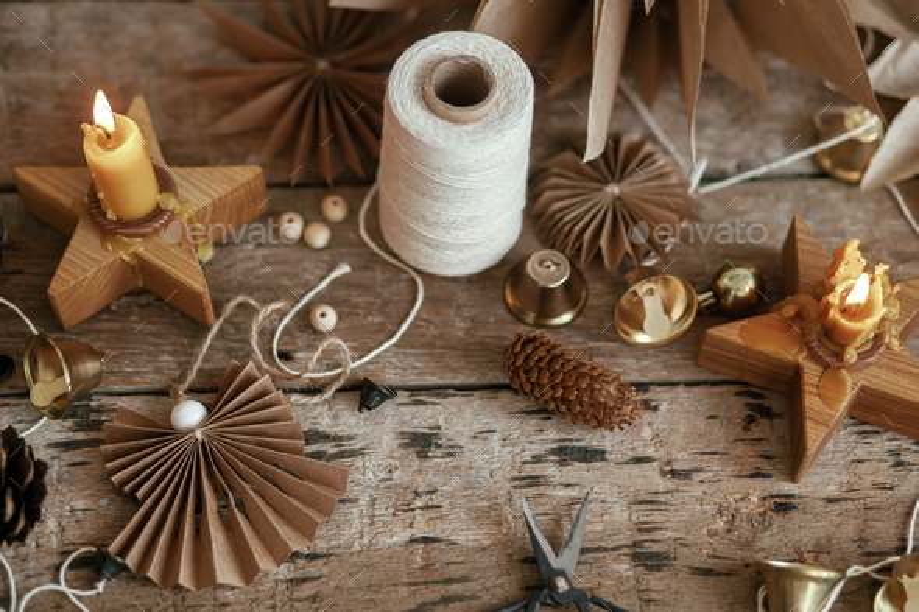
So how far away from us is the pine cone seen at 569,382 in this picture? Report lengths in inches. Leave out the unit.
22.1
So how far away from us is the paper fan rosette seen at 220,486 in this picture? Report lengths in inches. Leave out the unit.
21.7
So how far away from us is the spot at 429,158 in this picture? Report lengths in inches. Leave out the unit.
21.3
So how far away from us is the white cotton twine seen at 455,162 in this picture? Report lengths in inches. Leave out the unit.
21.2
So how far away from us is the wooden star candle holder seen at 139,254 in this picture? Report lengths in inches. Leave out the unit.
22.7
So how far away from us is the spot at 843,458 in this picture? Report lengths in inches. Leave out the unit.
22.8
